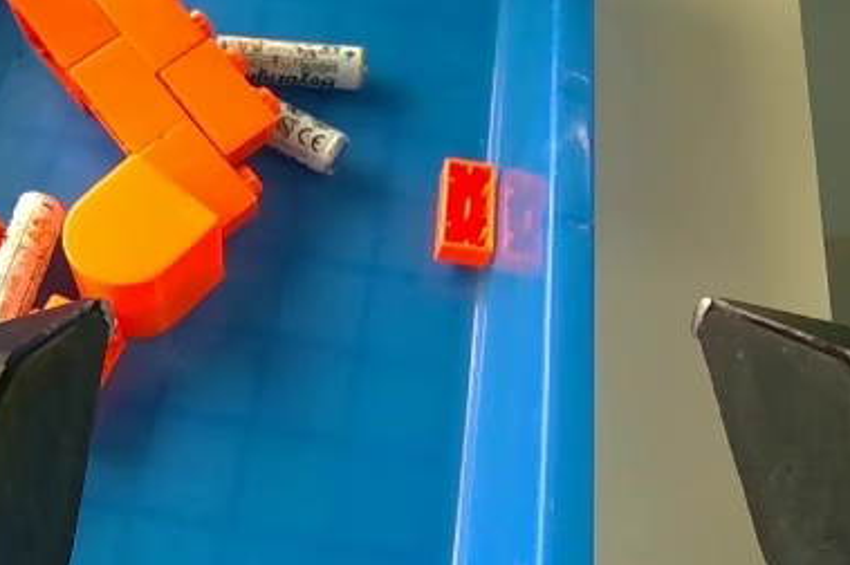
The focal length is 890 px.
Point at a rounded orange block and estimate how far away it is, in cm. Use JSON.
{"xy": [142, 243], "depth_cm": 20.2}
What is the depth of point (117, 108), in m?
0.22
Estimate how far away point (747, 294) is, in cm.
24.8
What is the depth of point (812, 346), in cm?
8.1
